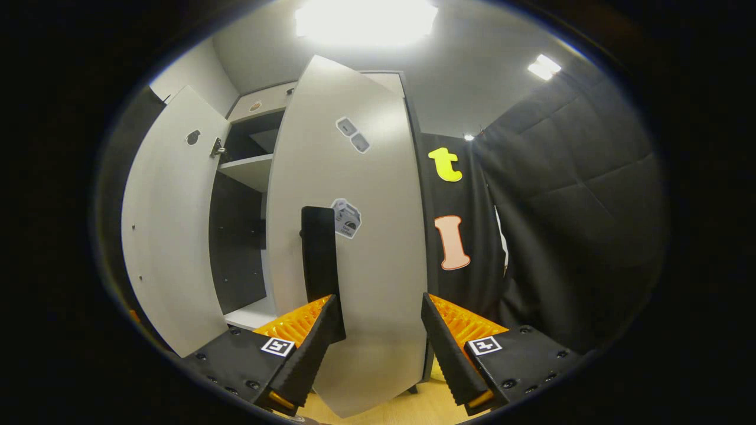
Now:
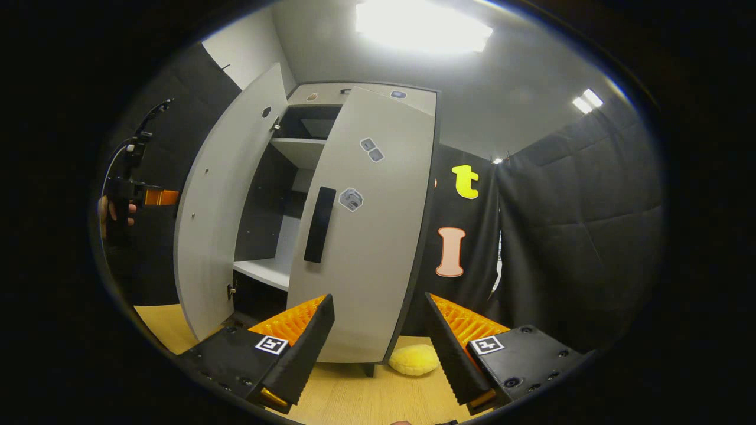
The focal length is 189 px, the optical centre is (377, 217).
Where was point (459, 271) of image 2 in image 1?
[466, 260]
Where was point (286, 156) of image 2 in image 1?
[243, 182]
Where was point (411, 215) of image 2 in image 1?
[412, 222]
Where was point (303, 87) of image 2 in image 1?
[244, 98]
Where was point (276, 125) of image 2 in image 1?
[220, 148]
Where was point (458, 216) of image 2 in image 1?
[448, 203]
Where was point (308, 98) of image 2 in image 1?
[251, 109]
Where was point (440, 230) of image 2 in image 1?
[435, 221]
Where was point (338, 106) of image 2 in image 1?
[285, 109]
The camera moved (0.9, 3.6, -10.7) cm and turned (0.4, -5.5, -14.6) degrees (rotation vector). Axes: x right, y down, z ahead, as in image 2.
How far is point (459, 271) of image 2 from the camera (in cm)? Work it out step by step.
In image 1: (466, 260)
Lens distortion: too large to triangulate
Depth by eye ≈ 96.2 cm
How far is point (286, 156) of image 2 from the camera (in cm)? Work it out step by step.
In image 1: (243, 182)
Lens distortion: too large to triangulate
Depth by eye ≈ 64.7 cm
